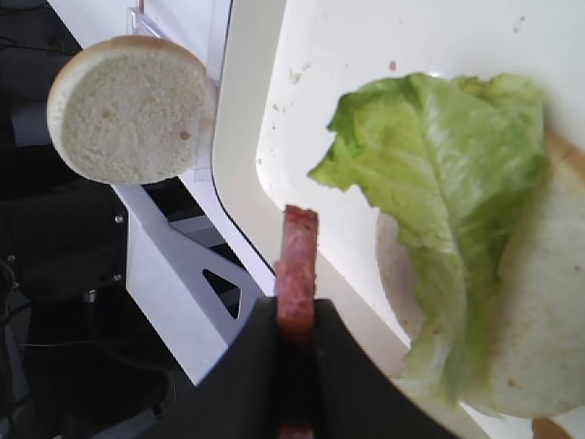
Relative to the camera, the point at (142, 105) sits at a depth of 0.260 metres.
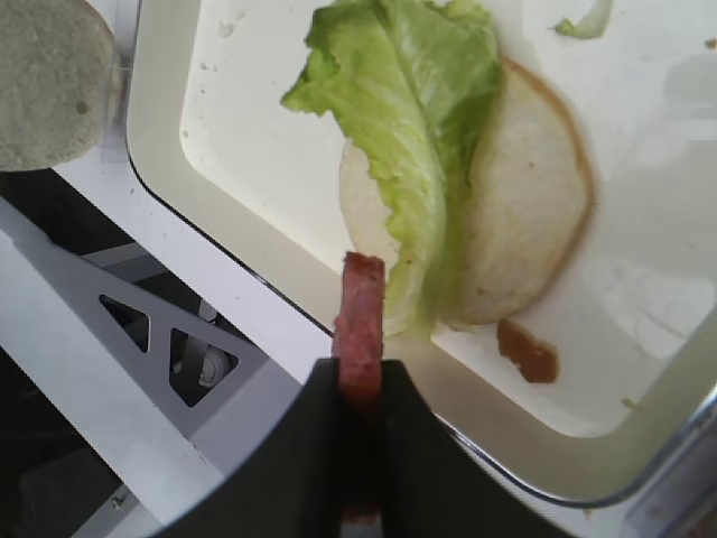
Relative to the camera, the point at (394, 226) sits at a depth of 0.195 metres.
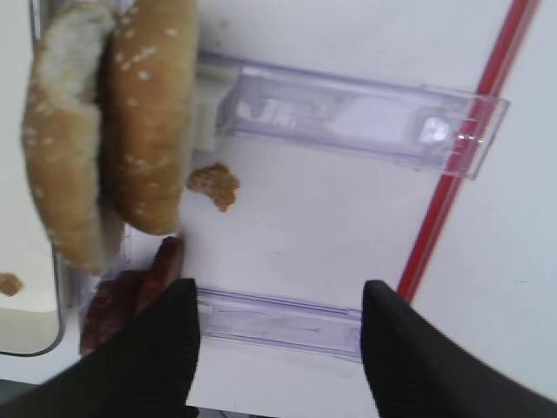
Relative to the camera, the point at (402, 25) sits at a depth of 0.175 metres.
